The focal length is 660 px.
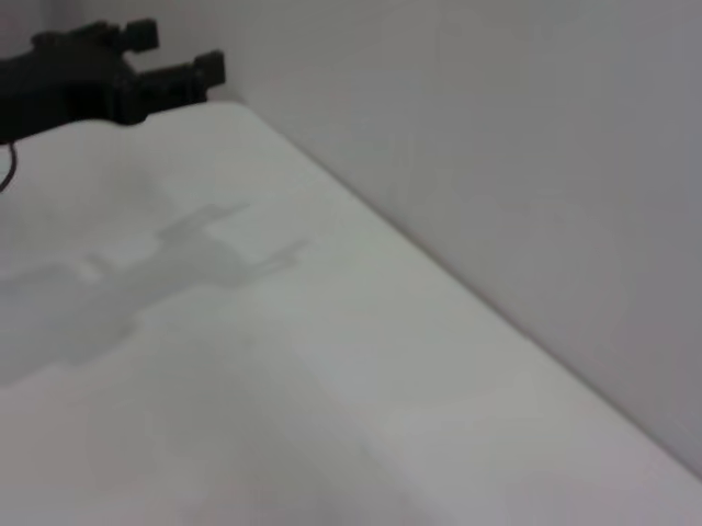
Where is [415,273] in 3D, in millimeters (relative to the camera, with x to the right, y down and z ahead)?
(43, 7, 507)

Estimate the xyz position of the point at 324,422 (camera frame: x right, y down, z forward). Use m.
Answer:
(-0.020, 0.091, 0.383)

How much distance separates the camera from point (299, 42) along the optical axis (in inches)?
22.77

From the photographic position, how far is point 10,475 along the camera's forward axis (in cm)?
33.4

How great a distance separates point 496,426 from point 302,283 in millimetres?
171

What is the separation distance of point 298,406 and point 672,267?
0.218m

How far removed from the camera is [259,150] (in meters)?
0.630

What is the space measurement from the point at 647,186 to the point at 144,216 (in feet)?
1.194

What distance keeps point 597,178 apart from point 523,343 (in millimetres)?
135

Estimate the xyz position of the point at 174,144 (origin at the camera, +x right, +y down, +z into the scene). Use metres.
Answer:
(-0.171, -0.113, 0.621)

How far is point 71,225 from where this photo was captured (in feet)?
1.654

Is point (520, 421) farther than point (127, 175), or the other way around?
point (127, 175)

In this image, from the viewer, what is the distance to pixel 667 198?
339 millimetres

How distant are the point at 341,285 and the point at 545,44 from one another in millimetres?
211

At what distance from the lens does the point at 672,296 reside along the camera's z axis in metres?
0.352

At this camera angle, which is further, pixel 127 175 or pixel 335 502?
pixel 127 175

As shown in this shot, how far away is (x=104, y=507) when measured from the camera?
0.326 metres

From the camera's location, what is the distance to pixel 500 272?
0.461 metres

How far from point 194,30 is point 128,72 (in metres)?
0.381

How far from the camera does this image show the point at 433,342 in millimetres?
447

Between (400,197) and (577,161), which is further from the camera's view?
(400,197)
